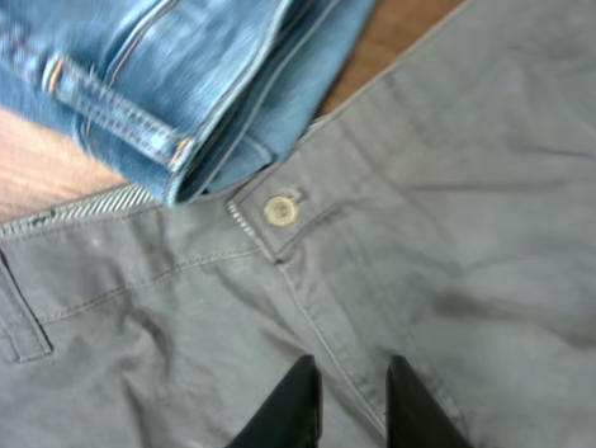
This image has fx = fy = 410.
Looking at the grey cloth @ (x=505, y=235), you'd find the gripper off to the left in this shot.
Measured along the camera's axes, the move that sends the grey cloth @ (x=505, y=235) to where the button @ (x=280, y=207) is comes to 13.2 cm to the left, 1.5 cm up and 4.2 cm back.
